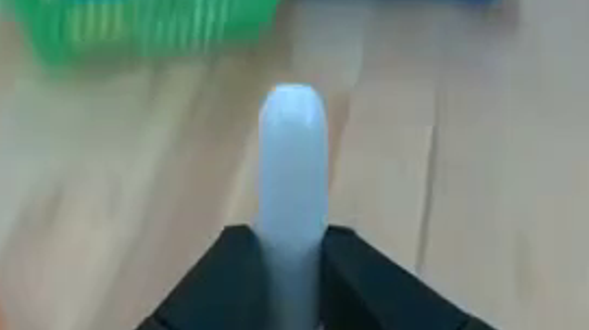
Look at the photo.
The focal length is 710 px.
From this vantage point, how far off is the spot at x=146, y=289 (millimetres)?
293 mm.

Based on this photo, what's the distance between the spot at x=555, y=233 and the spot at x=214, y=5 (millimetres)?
202 mm.

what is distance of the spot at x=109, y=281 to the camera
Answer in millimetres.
292 mm.

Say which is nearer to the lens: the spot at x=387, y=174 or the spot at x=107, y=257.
The spot at x=107, y=257.

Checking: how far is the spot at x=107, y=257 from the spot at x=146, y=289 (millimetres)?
24 mm.

